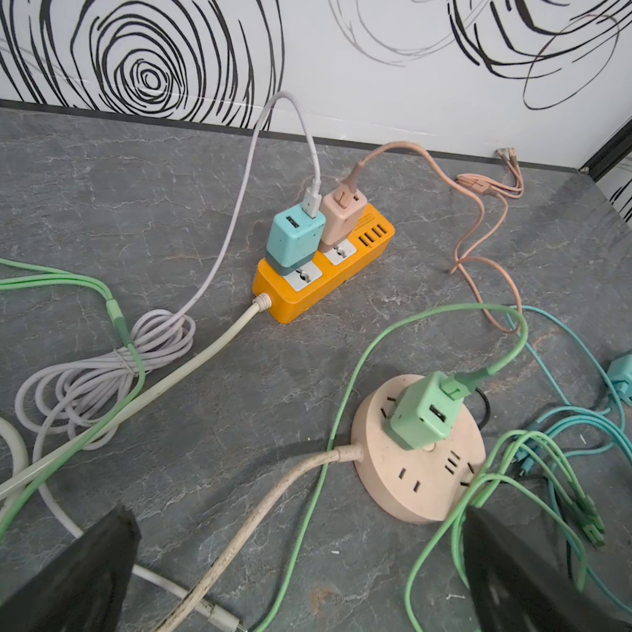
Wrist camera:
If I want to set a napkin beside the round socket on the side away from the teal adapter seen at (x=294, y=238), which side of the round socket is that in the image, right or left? right
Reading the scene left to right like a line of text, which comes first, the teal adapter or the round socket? the teal adapter
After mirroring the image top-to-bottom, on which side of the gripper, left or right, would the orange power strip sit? right
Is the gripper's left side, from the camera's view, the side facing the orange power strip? no
